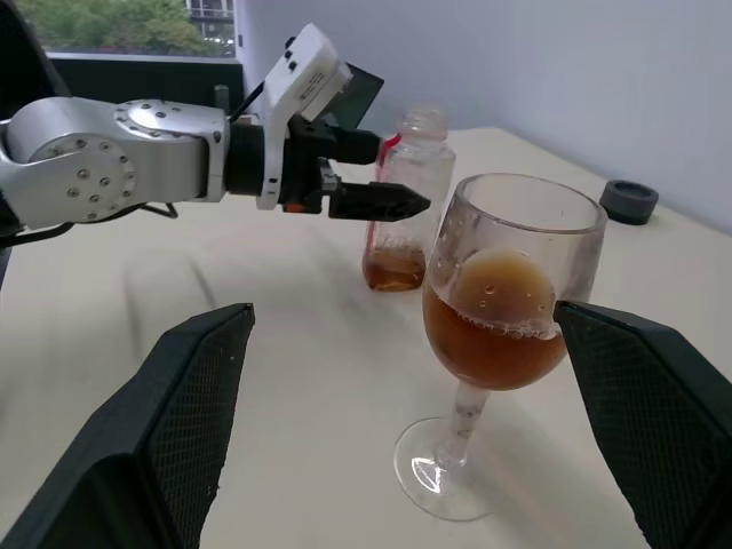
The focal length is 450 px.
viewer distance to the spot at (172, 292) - 36 centimetres
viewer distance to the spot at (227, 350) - 8 centimetres
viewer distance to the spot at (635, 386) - 7 centimetres
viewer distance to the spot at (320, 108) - 29 centimetres
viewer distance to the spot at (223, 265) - 40 centimetres
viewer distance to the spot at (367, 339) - 34 centimetres
